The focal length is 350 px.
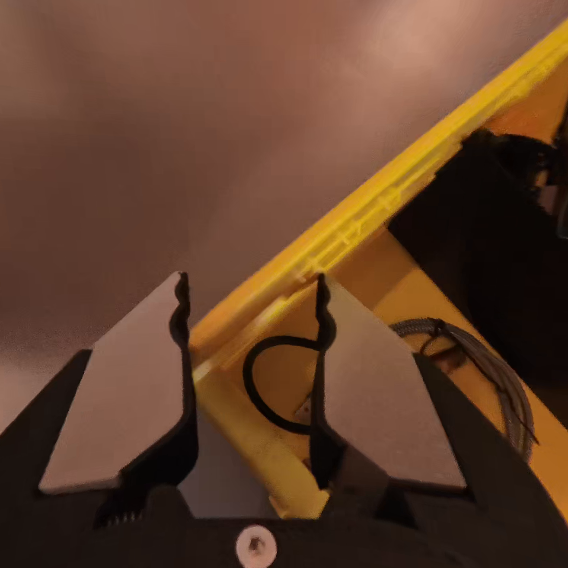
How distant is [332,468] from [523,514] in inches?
1.26

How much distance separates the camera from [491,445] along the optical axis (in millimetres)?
71

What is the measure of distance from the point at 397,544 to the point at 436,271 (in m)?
0.185

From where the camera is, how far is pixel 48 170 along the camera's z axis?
0.186m

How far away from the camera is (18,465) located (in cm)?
5.8

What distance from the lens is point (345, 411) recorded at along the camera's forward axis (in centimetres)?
7.5

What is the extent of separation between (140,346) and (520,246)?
0.537 ft

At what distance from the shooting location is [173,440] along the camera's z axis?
6.6 cm

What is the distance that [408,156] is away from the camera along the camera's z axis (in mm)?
128

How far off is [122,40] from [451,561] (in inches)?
11.26

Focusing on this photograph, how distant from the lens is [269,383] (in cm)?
18.1

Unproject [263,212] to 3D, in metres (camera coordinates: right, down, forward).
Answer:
(-0.013, -0.041, 0.212)

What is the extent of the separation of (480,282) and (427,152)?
0.308ft

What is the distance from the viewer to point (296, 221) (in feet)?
0.708

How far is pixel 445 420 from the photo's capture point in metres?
0.075

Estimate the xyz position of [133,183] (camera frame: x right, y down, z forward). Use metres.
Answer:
(-0.087, -0.057, 0.197)

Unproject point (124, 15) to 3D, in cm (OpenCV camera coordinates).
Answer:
(-10.3, -17.0, 22.7)
